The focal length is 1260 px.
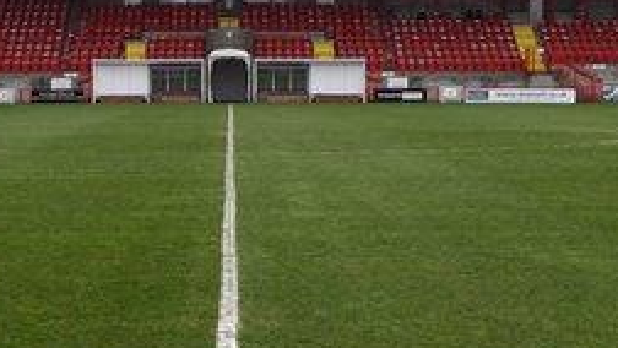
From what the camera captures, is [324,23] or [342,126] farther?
[324,23]

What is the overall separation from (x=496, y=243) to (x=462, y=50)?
50.6 meters

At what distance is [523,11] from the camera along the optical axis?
66355mm

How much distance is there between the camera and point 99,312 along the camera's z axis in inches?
336

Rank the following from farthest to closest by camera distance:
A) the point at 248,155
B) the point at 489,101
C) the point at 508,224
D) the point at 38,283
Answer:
the point at 489,101, the point at 248,155, the point at 508,224, the point at 38,283

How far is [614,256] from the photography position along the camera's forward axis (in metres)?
11.2

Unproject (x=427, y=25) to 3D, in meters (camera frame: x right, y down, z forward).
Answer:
(6.04, -7.58, 64.59)

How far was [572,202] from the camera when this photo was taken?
50.0ft

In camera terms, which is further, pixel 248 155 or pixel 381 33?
pixel 381 33

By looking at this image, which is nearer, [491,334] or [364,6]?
[491,334]

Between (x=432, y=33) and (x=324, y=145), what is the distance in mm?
39220

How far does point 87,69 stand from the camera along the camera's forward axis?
190 ft

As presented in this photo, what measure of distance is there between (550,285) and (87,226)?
5196mm

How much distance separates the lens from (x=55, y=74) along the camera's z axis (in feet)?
191

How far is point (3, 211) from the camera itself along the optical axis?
552 inches

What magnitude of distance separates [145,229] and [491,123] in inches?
947

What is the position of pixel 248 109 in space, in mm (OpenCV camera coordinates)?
(-2323, -2506, 48376)

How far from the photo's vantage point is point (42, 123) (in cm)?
3529

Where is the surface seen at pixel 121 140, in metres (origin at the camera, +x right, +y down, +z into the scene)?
(-4.08, -0.72, 27.15)

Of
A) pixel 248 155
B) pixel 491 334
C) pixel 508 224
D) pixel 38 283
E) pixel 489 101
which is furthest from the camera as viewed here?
pixel 489 101

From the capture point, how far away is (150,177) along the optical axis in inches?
722

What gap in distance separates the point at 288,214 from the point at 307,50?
4688cm

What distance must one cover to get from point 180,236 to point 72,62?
48101mm
